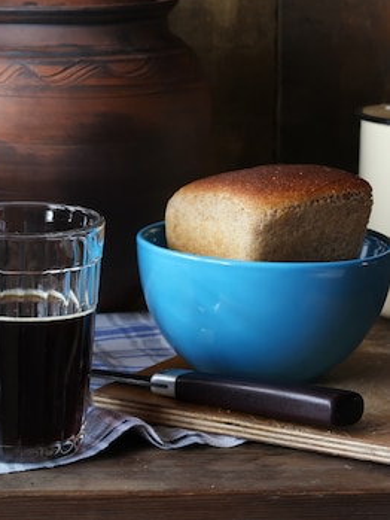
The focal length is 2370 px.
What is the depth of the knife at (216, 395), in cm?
113.4
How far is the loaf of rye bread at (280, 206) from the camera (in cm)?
118.4
